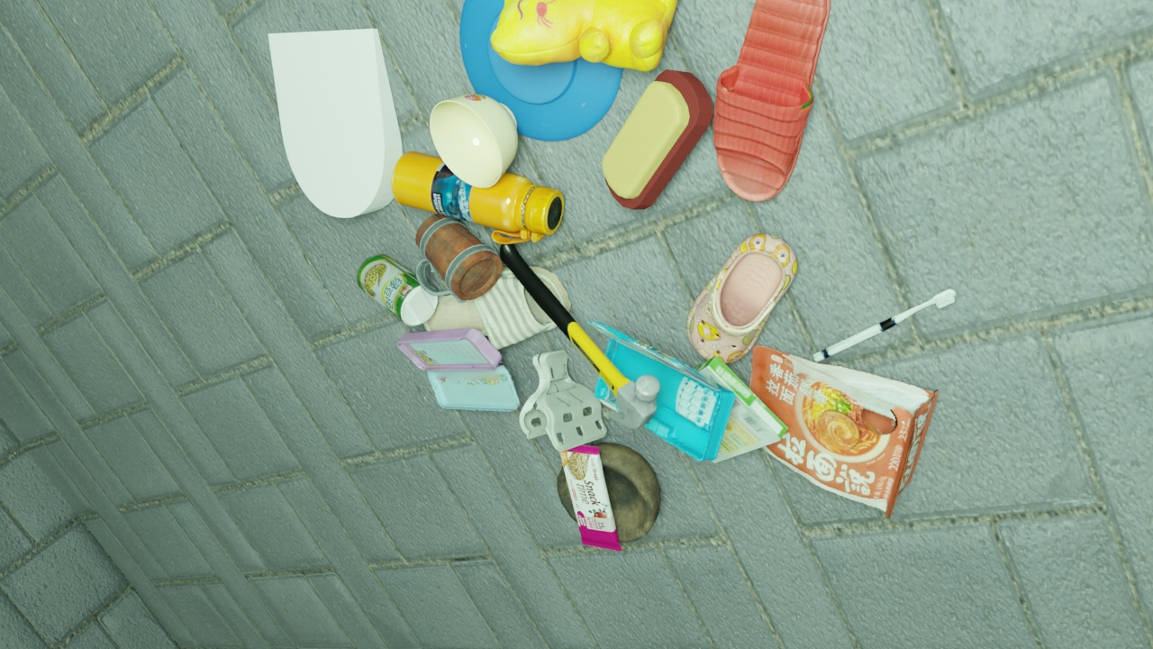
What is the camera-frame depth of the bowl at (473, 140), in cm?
104.0
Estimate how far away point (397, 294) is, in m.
1.216
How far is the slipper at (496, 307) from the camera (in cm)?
122.4
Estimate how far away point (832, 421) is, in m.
1.006
